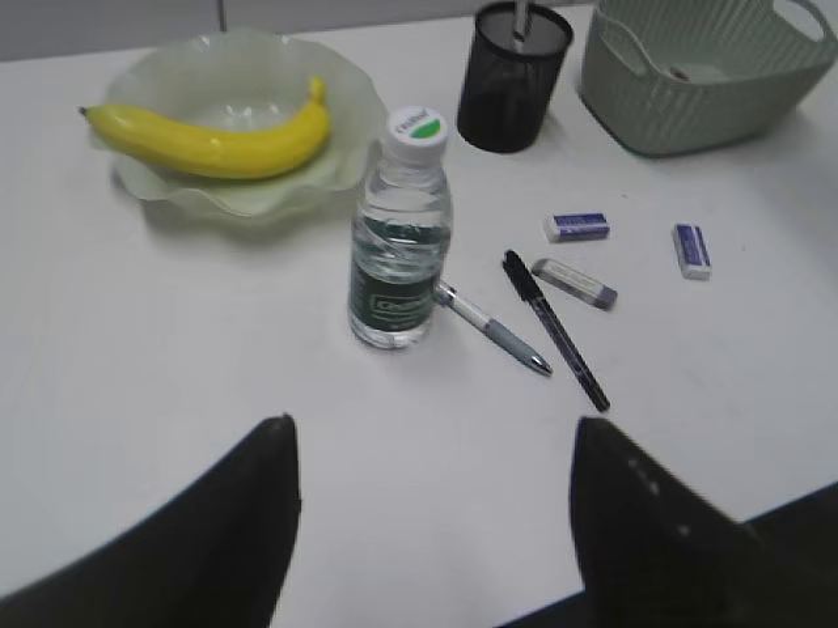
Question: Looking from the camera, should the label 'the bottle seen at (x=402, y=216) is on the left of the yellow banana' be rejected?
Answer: yes

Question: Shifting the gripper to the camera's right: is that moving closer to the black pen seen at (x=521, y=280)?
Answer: yes

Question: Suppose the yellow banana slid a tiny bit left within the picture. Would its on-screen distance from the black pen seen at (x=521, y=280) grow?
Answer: yes

